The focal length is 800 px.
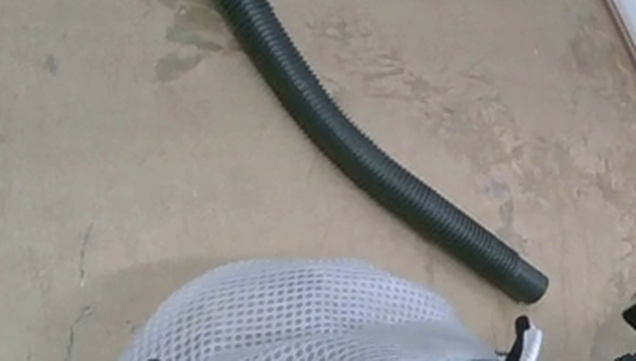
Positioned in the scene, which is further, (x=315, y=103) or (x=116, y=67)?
(x=315, y=103)

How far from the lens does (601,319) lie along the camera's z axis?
21.63 inches

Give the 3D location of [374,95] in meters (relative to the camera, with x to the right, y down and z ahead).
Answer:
(0.039, -0.055, 0.528)

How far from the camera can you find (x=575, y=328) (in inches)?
20.94

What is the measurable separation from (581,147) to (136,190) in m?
0.375

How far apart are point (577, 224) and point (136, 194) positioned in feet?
1.097

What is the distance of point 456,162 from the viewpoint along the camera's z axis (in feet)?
1.779

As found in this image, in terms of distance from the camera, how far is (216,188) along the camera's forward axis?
0.434 meters

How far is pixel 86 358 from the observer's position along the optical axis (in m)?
0.360

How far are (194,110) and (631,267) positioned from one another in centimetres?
35.8

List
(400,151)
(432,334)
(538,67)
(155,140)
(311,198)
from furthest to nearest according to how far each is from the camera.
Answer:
(538,67), (400,151), (311,198), (155,140), (432,334)

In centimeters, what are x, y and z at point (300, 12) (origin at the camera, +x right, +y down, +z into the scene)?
(-0.9, -10.7, 52.7)

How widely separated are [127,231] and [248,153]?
8.7 centimetres

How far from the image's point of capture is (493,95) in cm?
59.9

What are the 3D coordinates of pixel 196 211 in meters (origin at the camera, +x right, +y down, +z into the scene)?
(-0.060, 0.016, 0.421)

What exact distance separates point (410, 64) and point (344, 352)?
0.323 metres

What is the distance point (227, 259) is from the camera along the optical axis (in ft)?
1.368

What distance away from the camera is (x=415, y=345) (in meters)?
0.280

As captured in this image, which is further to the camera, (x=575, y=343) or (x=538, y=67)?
(x=538, y=67)

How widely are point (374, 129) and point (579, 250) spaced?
0.611 ft

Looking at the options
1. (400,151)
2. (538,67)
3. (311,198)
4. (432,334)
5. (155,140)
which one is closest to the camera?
(432,334)

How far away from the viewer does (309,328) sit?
307 millimetres

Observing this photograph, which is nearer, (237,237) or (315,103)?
(237,237)
